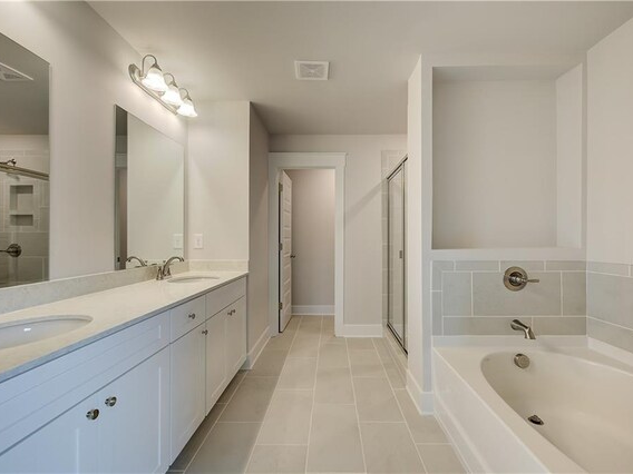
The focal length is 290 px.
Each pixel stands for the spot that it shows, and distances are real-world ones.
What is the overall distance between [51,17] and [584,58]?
9.56 feet

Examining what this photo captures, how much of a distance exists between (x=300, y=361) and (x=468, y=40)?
8.77 ft

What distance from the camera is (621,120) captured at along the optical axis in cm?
152

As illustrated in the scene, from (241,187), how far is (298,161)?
100 cm

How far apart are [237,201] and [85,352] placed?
171cm

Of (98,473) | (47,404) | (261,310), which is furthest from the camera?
(261,310)

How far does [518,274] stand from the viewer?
1739 mm

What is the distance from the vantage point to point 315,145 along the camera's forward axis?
10.8 feet

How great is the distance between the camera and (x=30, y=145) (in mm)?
1208

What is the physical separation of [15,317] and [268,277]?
2.21m

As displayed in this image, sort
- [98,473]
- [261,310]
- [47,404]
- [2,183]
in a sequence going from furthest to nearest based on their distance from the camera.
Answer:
[261,310] → [2,183] → [98,473] → [47,404]

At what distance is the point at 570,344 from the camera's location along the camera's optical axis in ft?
5.70

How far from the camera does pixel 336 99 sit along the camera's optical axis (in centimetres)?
241

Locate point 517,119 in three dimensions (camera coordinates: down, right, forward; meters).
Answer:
(-0.82, 1.42, 1.96)

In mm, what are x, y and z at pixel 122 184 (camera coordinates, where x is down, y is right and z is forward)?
(-313, -1153, 1744)

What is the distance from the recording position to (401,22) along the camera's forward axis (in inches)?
60.0

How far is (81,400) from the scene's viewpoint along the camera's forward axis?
85 cm

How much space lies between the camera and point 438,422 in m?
1.70

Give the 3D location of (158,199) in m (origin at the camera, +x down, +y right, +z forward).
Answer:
(-0.27, -1.15, 2.14)

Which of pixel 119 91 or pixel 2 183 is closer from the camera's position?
pixel 2 183

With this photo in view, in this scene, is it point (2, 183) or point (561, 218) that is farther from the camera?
point (561, 218)

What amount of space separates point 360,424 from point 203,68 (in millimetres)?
2536

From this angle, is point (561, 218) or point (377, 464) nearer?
point (377, 464)
